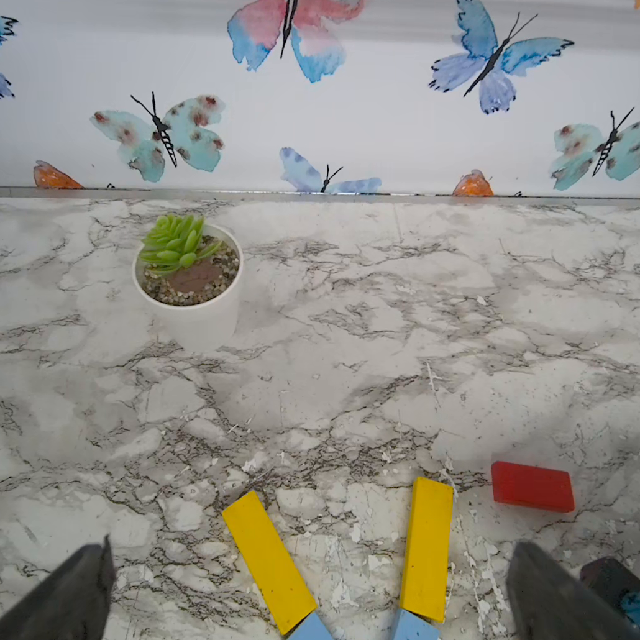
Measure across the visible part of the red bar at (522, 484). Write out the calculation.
Actual size ≈ 6.7 cm
Endpoints: (492, 480), (572, 493)
Size in pixels = √((572 − 492)² + (493 − 480)²) = 81 px
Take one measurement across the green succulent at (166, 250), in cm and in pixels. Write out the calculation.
Actual size ≈ 5.7 cm
Endpoints: (146, 265), (204, 223)
Size in pixels = √((204 − 146)² + (265 − 223)²) = 72 px
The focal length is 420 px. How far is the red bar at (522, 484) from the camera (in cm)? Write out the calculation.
Distance from the camera = focal length × actual size / size in pixels = 420 × 6.7 / 81 = 34.7 cm
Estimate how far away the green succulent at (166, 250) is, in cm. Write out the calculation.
Distance from the camera = focal length × actual size / size in pixels = 420 × 5.7 / 72 = 33.2 cm
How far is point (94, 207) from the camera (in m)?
0.498
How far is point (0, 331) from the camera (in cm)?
40.8
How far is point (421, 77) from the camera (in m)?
0.454
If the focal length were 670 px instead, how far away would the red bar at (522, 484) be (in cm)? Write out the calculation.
Distance from the camera = focal length × actual size / size in pixels = 670 × 6.7 / 81 = 55.4 cm
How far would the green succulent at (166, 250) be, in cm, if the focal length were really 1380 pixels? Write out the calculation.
Distance from the camera = focal length × actual size / size in pixels = 1380 × 5.7 / 72 = 109.2 cm
